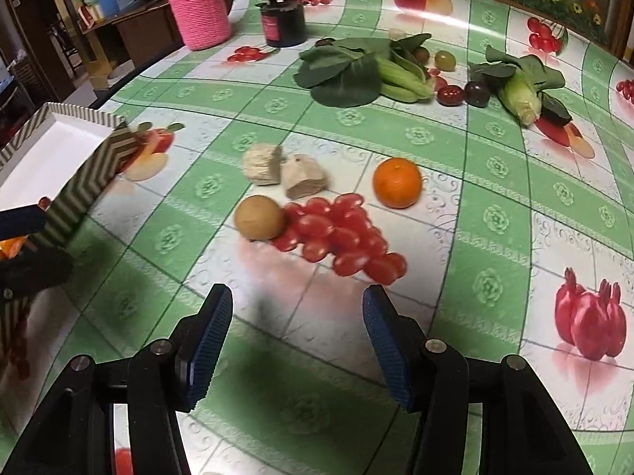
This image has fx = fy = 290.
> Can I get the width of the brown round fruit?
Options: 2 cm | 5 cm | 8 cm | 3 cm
3 cm
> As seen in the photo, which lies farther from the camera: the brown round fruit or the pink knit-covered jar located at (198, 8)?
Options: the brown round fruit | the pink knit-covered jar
the pink knit-covered jar
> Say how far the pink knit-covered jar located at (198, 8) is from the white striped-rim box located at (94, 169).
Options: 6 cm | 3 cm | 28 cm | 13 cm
28 cm
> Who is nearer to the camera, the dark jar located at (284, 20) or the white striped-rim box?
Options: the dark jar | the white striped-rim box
the white striped-rim box
